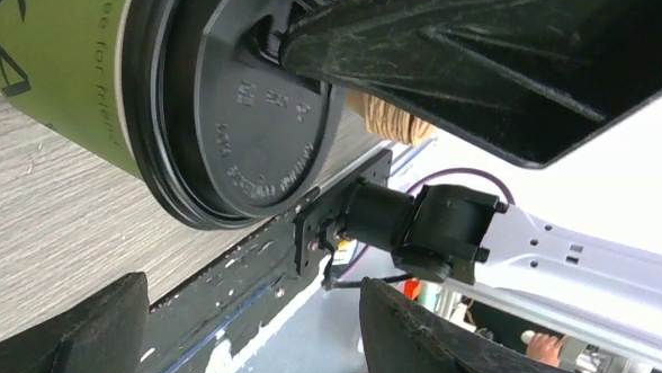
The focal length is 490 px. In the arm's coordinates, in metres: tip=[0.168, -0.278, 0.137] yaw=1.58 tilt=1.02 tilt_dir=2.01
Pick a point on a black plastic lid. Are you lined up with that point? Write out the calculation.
Black plastic lid: at (231, 121)
Spot straight below the gripper: (17, 188)
Error right in the image ≈ -0.003 m
Error up in the image ≈ 0.050 m
Image right, in the arm's axes = (cos(yaw), sin(yaw)) = (cos(1.58), sin(1.58)) = (-0.009, 1.000)
Image up, in the arm's axes = (-sin(yaw), cos(yaw)) = (-1.000, -0.009)
Move = error right × image right + error up × image up = -0.003 × (-0.009, 1.000) + 0.050 × (-1.000, -0.009) = (-0.050, -0.003) m
Goal = tip + move = (0.168, -0.278) + (-0.050, -0.003) = (0.118, -0.281) m
Distance to move = √((-0.050)² + (-0.003)²) = 0.050 m
Lined up (within 0.02 m)? 0.050 ≥ 0.02, so no
